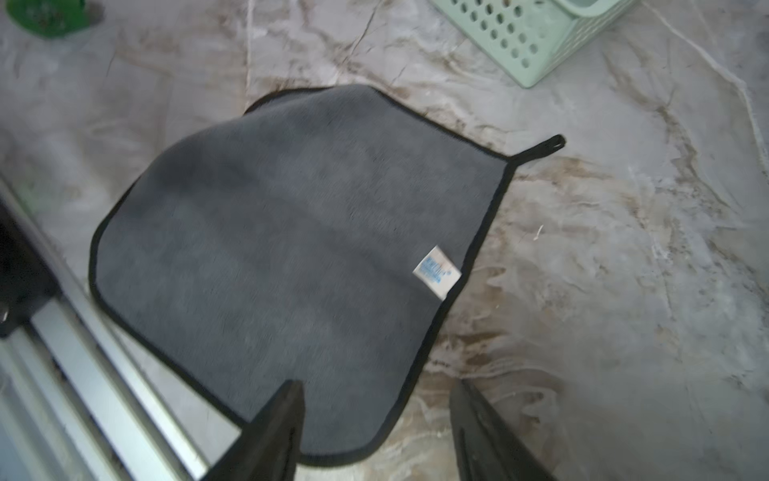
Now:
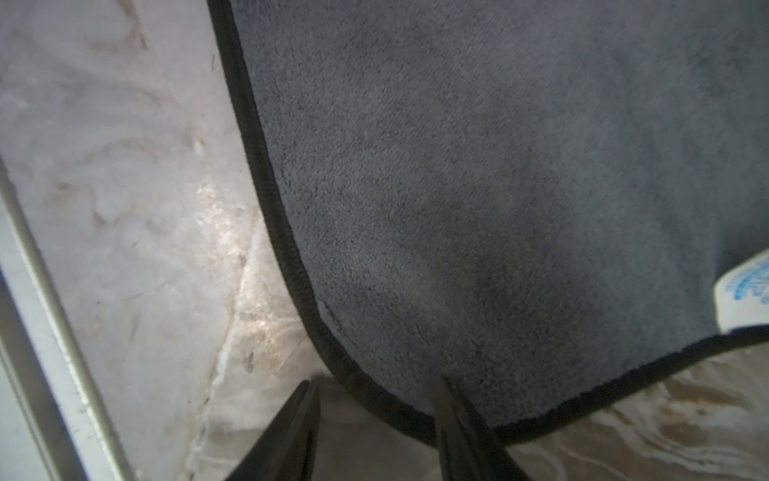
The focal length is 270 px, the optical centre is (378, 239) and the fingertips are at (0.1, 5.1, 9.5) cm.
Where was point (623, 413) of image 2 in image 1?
[443, 362]
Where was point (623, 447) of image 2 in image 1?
[450, 379]
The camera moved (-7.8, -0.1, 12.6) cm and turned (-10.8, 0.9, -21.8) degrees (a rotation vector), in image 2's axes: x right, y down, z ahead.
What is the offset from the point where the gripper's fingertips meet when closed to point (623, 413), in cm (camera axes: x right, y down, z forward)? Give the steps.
Same point in image 1: (443, 362)
Lens distortion: small
Without the rotation = (443, 362) rotated by (10.8, -0.9, 21.8) degrees = (397, 319)
Disparity in x = 397 − 623 = -226 px
Pixels from centre = 397 − 378 = 19 px
Depth = (focal length × move right − pixels from centre × move ahead) / disparity = (270 × (-7.8) − 19 × 12.6) / (-226) = (-2106 − 239.4) / (-226) = -2345.4 / (-226) = 10.4 cm
Right of the camera ≈ 9.5 cm
Down from the camera ≈ 6.3 cm
Offset = (right, down, depth) − fingertips = (9.5, 6.3, 10.4) − (0.1, 5.1, 9.5) = (9.4, 1.2, 0.9) cm
If I closed now, would that point be between the fingertips? no
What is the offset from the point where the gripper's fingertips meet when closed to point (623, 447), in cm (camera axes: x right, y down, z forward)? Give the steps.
Same point in image 1: (450, 379)
Lens distortion: small
Without the rotation = (450, 379) rotated by (10.8, -0.9, 21.8) degrees = (397, 334)
Disparity in x = 397 − 623 = -226 px
Pixels from centre = 397 − 378 = 19 px
Depth = (focal length × move right − pixels from centre × move ahead) / disparity = (270 × (-7.8) − 19 × 12.6) / (-226) = (-2106 − 239.4) / (-226) = -2345.4 / (-226) = 10.4 cm
Right of the camera ≈ 9.5 cm
Down from the camera ≈ 7.5 cm
Offset = (right, down, depth) − fingertips = (9.5, 7.5, 10.4) − (0.1, 5.1, 9.5) = (9.4, 2.4, 0.9) cm
If I closed now, would that point be between the fingertips? no
